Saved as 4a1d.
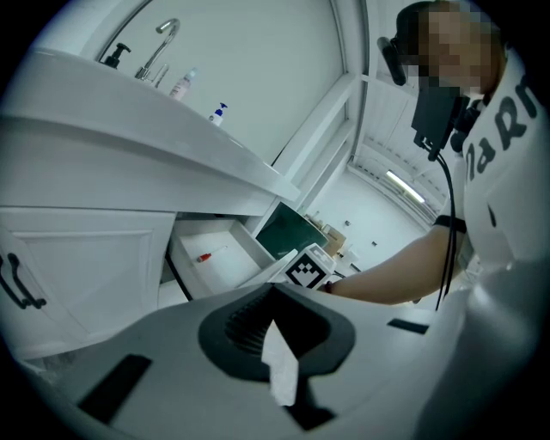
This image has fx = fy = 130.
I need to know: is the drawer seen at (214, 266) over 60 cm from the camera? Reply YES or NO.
NO
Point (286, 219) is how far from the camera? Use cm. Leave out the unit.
97.0
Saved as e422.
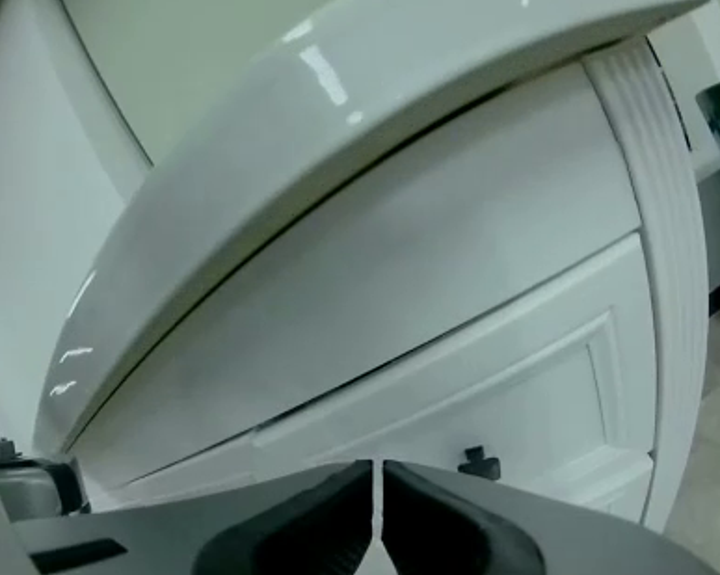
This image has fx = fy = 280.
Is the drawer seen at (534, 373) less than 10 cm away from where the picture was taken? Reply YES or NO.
NO
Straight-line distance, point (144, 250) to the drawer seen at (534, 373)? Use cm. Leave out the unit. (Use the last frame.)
22.8
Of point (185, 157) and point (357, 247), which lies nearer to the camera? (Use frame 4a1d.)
point (185, 157)
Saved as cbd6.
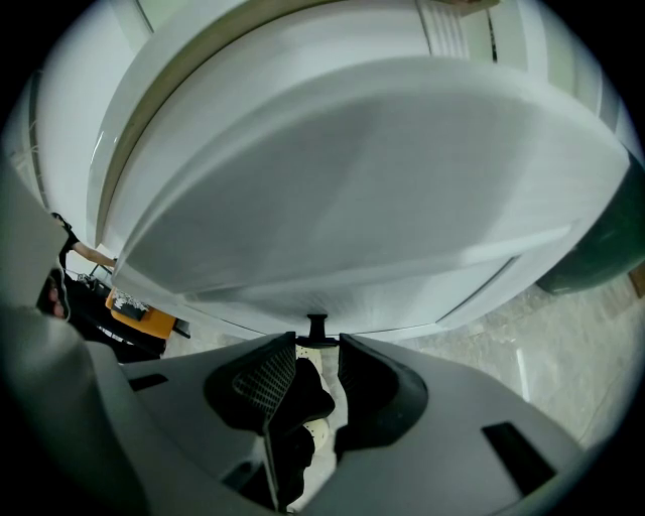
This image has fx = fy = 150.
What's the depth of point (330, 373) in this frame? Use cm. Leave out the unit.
55.5
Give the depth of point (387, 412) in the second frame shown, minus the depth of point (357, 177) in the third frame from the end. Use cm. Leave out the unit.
-305.5
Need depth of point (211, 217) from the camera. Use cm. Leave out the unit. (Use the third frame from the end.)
35.3
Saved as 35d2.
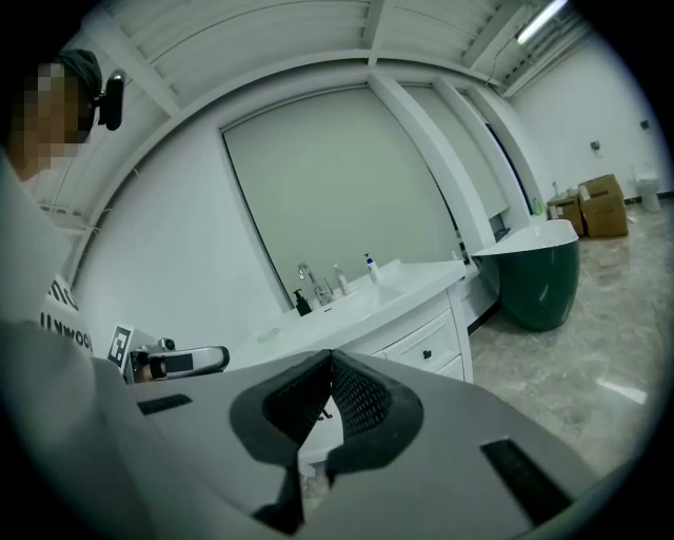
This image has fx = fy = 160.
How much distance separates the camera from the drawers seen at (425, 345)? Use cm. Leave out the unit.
47.5
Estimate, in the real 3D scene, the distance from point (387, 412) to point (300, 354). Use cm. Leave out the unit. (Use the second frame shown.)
6.6
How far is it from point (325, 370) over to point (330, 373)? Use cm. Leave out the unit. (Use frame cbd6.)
2.5
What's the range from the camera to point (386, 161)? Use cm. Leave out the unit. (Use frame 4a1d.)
217.9
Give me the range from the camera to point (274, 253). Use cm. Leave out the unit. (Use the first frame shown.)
110.4
